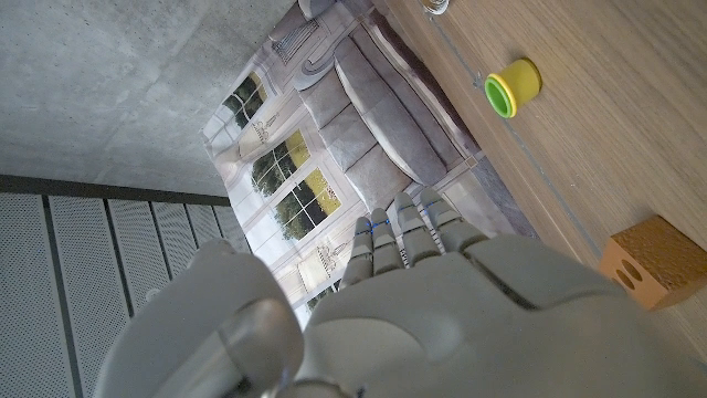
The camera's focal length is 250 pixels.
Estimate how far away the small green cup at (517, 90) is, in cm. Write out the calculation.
Actual span ≈ 4.6 cm
Opposite edges: (500, 72), (528, 102)
Span in the image = √((528 - 500)² + (102 - 72)²) = 41 px
Distance = focal length × actual span / span in the image = 250 × 4.6 / 41 = 28.0 cm
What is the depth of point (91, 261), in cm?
108.0
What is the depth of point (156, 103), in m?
1.053
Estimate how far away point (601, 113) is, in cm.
22.7
